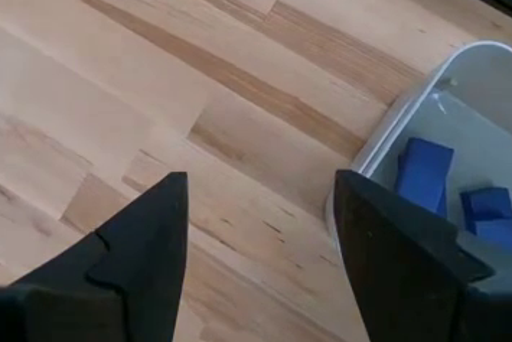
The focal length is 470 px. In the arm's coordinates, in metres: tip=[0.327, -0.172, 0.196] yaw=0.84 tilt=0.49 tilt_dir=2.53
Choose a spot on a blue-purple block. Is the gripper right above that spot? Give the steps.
Blue-purple block: at (426, 158)
Going straight down, the gripper lands at: (258, 177)
Offset right in the picture ≈ 0.102 m
Offset up in the picture ≈ 0.012 m
Picture right, in the arm's axes = (cos(yaw), sin(yaw)) = (cos(0.84), sin(0.84)) = (0.667, 0.745)
Picture up, in the arm's axes = (-sin(yaw), cos(yaw)) = (-0.745, 0.667)
Move = offset right × picture right + offset up × picture up = 0.102 × (0.667, 0.745) + 0.012 × (-0.745, 0.667) = (0.059, 0.084) m
New position = tip + move = (0.327, -0.172) + (0.059, 0.084) = (0.386, -0.088) m
Distance to move = √(0.059² + 0.084²) = 0.103 m
Lined up (within 0.02 m)? 0.103 ≥ 0.02, so no
